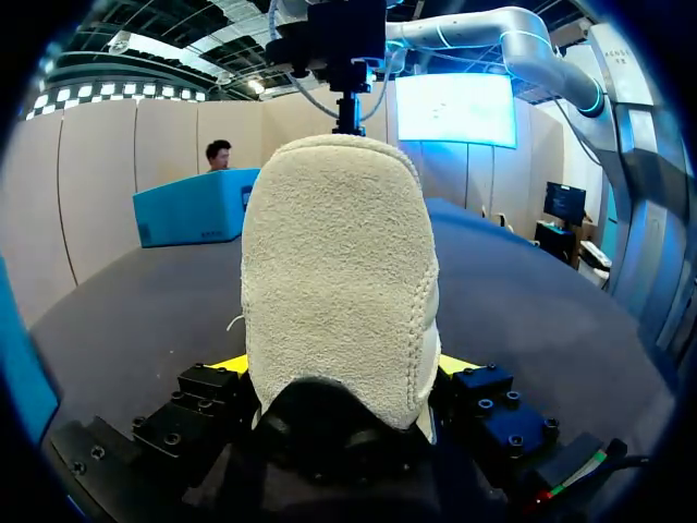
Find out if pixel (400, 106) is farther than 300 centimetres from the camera no
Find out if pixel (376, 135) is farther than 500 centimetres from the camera no
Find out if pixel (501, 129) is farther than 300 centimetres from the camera no
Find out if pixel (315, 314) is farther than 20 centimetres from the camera no
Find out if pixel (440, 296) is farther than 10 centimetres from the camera yes
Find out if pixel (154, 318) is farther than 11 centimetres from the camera yes
